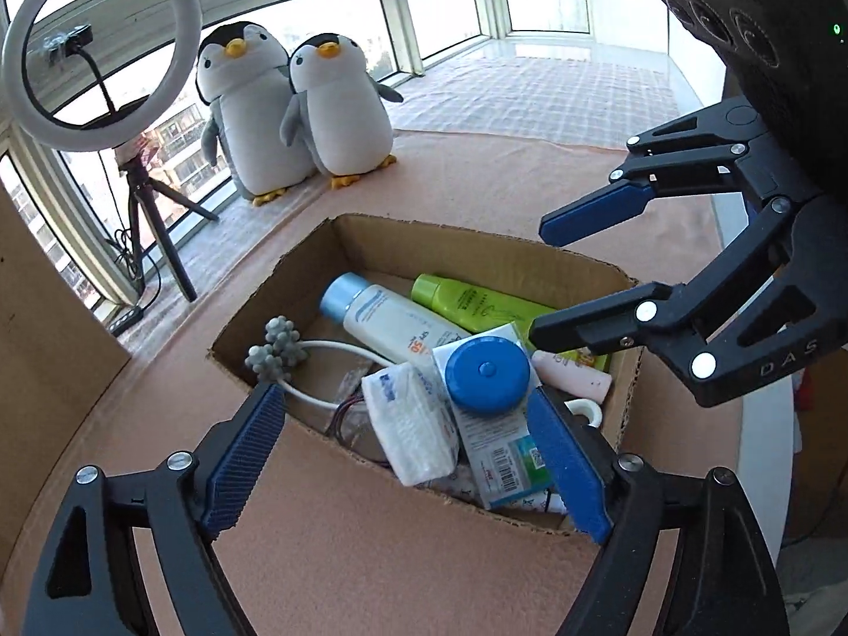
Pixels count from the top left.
Query: How wide is the round blue disc from the gripper's point of view?
Result: To grasp the round blue disc, the gripper must open about 1.9 inches.
Query: How far from the camera would you say the cardboard box at (389, 252) is?
Result: The cardboard box at (389, 252) is at a depth of 12.4 inches.
Query: Checking: how far is the round blue disc at (487, 374) from the cardboard box at (389, 252)?
Result: The cardboard box at (389, 252) lies at a distance from the round blue disc at (487, 374) of about 6.1 inches.
